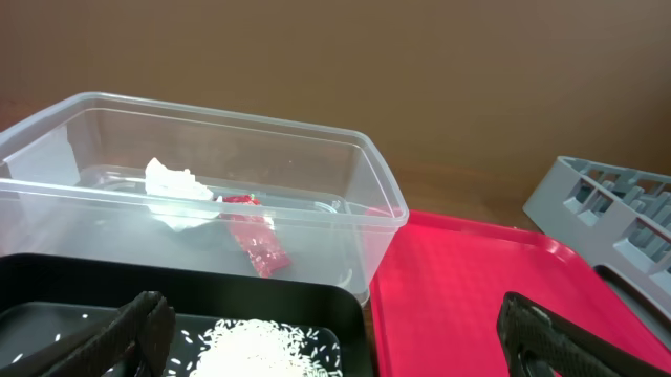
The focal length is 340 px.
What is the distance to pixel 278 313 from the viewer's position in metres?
0.278

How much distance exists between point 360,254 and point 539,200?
15.73 inches

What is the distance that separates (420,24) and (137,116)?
0.420m

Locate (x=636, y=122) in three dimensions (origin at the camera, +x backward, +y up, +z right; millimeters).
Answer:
(-641, 128, 572)

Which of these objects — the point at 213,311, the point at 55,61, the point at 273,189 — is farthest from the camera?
the point at 55,61

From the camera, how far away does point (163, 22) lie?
1.631 feet

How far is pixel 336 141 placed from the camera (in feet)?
1.343

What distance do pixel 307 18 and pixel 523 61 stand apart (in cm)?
36.4

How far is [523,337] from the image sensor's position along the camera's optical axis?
8.2 centimetres

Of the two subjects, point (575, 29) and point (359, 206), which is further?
point (575, 29)

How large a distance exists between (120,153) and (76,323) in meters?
0.203

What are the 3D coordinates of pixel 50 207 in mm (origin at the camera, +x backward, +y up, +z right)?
(-222, -12, -189)

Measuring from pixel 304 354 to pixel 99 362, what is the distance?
21.6 centimetres

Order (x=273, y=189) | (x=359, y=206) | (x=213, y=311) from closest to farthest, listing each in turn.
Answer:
(x=213, y=311) < (x=359, y=206) < (x=273, y=189)

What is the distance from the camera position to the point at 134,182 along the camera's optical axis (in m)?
0.390

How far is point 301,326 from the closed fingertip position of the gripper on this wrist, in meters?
0.205

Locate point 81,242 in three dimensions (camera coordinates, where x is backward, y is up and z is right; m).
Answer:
(-0.241, -0.038, -0.183)

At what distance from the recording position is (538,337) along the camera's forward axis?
0.076 metres

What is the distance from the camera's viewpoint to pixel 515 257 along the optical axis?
43.7 centimetres

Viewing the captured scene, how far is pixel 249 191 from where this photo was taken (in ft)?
1.414

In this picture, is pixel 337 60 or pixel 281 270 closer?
pixel 281 270

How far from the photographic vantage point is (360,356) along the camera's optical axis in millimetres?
240

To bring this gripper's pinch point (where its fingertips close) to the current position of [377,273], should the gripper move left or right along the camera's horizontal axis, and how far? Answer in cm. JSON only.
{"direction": "right", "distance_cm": 4.4}

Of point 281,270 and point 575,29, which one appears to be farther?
point 575,29

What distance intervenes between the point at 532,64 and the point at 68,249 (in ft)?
2.194

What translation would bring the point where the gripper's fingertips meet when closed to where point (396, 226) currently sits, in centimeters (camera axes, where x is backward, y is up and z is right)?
(-17.2, 0.4, 4.8)

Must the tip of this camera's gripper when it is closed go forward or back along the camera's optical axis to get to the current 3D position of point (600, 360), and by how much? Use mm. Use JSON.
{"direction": "back", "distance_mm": 36}
